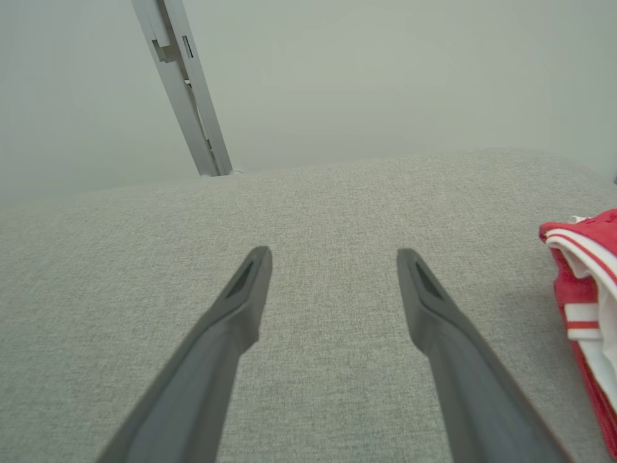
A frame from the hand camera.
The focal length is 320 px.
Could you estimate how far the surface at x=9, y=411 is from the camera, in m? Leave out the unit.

0.182

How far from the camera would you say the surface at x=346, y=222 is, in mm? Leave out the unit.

277

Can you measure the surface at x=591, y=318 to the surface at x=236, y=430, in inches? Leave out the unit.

7.0

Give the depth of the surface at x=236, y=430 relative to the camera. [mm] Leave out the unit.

157

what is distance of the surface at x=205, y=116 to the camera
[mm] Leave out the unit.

633

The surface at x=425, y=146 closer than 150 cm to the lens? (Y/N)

Y.

